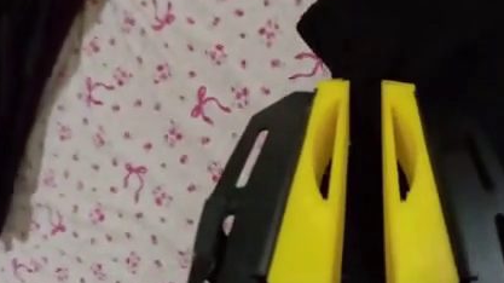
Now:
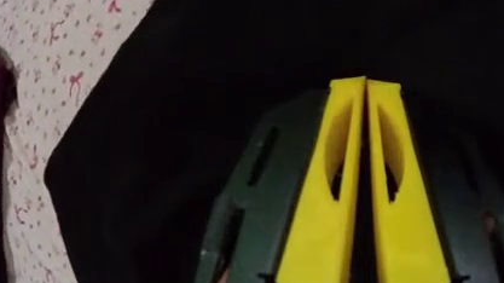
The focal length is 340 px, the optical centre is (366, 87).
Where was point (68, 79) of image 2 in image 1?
out of view
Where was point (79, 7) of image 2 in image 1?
out of view
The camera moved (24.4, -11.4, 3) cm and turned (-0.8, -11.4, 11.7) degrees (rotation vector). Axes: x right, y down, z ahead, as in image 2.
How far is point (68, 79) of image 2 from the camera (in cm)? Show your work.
Match in image 1: out of view, so can't triangulate
Estimated depth ≈ 27.0 cm
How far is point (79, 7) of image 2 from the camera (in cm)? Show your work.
Match in image 1: out of view, so can't triangulate
Estimated depth ≈ 27.9 cm
